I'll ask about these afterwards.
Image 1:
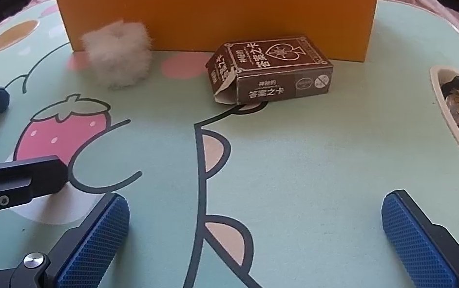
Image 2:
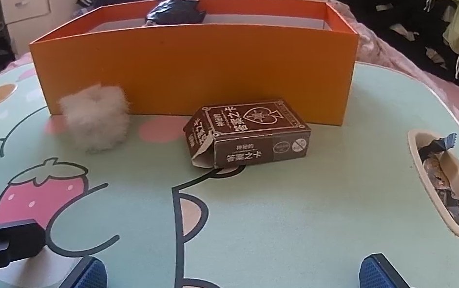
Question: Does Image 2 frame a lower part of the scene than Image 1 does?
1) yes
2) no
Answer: 2

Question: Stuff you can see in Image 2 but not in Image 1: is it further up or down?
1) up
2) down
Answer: 1

